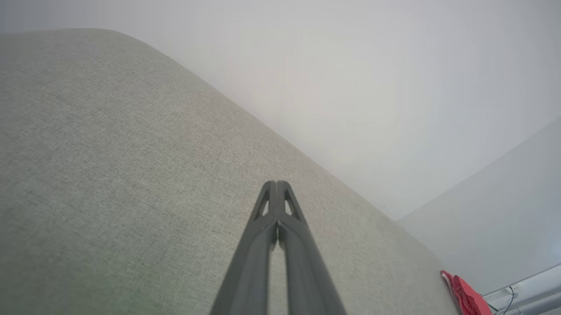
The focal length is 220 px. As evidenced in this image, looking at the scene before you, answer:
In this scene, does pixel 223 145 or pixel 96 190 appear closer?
pixel 96 190

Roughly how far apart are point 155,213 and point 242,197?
0.289 ft

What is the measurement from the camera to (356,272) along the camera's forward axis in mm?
266

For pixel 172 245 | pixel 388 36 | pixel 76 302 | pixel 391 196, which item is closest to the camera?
pixel 76 302

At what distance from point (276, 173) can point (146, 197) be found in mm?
164

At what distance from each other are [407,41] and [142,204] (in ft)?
2.017

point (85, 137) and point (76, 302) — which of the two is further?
point (85, 137)

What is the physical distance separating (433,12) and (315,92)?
31.6cm

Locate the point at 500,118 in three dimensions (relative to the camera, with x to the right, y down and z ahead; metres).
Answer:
(0.632, -0.093, 0.587)

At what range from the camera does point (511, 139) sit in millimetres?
626

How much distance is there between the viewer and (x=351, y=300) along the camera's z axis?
0.764 ft

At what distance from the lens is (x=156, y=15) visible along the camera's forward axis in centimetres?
53.8

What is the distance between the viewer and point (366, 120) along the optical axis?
2.101 feet

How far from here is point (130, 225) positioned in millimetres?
160

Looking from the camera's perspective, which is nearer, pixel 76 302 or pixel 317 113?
pixel 76 302

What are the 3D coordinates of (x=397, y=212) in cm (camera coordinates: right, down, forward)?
(46.5, 24.5, 84.3)

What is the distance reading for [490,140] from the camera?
0.631 meters

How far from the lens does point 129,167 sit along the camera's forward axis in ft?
0.620

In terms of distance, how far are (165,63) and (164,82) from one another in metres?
0.064

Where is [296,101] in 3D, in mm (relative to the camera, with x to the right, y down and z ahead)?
(48, -143, 626)

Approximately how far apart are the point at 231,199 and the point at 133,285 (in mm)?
109

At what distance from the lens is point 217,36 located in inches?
21.72

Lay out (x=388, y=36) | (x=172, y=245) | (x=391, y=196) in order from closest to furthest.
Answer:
(x=172, y=245), (x=388, y=36), (x=391, y=196)
